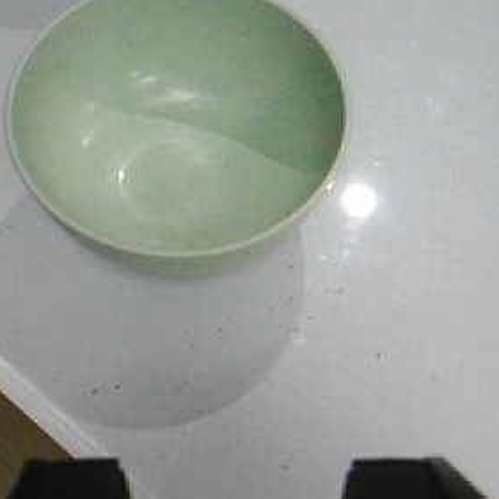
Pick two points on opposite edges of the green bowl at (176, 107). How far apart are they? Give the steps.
Physical span ≈ 12.9 cm
Edge pixels: (6, 118), (345, 118)
Span in the image = 345 − 6 = 339 px
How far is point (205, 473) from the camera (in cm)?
34.0
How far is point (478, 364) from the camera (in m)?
0.360
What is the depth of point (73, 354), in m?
0.360
